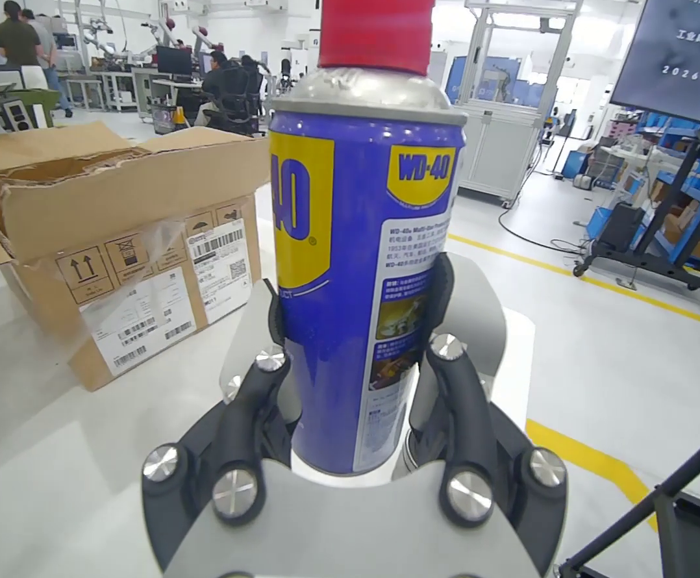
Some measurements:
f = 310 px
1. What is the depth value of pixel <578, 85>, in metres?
4.605 m
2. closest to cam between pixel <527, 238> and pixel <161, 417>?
pixel <161, 417>
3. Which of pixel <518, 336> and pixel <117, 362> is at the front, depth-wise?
pixel <117, 362>
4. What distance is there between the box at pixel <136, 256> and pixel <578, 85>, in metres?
6.687 m
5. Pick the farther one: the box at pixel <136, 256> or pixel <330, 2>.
the box at pixel <136, 256>
